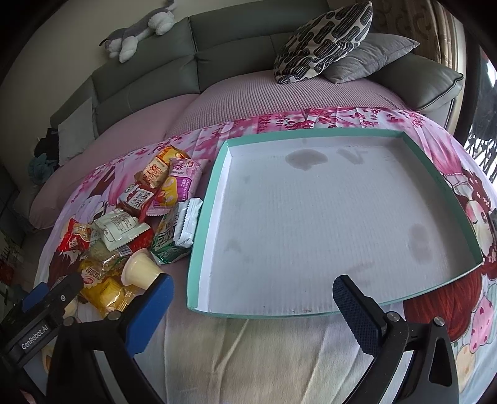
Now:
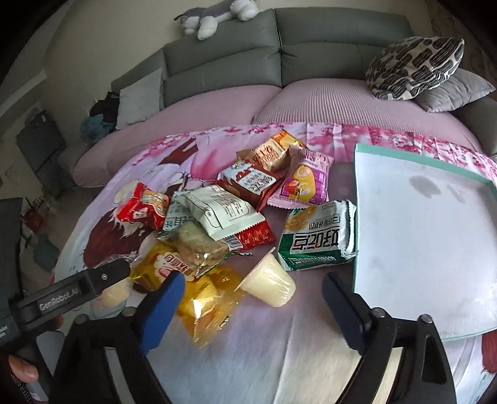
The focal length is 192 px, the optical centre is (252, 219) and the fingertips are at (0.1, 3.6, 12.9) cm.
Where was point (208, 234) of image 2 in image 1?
[107, 247]
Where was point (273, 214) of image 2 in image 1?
[157, 221]
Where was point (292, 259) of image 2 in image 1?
[159, 254]
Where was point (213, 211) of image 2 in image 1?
[108, 230]
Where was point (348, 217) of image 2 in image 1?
[185, 213]
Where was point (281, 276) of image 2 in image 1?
[149, 269]
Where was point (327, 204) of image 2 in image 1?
[176, 205]
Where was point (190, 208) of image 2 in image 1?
[99, 231]
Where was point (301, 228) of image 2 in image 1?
[162, 229]
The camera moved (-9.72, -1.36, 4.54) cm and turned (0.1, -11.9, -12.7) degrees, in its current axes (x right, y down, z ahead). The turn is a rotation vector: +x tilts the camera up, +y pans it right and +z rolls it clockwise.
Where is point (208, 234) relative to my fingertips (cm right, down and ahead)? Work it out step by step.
Match in image 1: (107, 247)
Lens distortion: too large to triangulate
Depth by eye ≈ 16.4 cm
Right of the camera = (x - centre x) * depth / focal length = (208 - 252) * 16.4 / 192 = -3.8 cm
Down from the camera = (y - centre y) * depth / focal length = (234 - 219) * 16.4 / 192 = 1.3 cm
From the fingertips = (right, down, depth) - fingertips = (-3.8, 1.3, 16.4) - (0.1, 3.6, 12.9) = (-3.9, -2.3, 3.5) cm
Would closing now pinch that exact spot? no
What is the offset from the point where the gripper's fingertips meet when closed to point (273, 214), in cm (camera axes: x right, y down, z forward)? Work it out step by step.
Match in image 1: (157, 221)
Lens distortion: too large to triangulate
Depth by eye ≈ 20.9 cm
Right of the camera = (x - centre x) * depth / focal length = (273 - 252) * 20.9 / 192 = 2.3 cm
Down from the camera = (y - centre y) * depth / focal length = (214 - 219) * 20.9 / 192 = -0.5 cm
From the fingertips = (right, down, depth) - fingertips = (2.3, -0.5, 20.9) - (0.1, 3.6, 12.9) = (2.2, -4.1, 8.0) cm
Would closing now pinch that exact spot? no
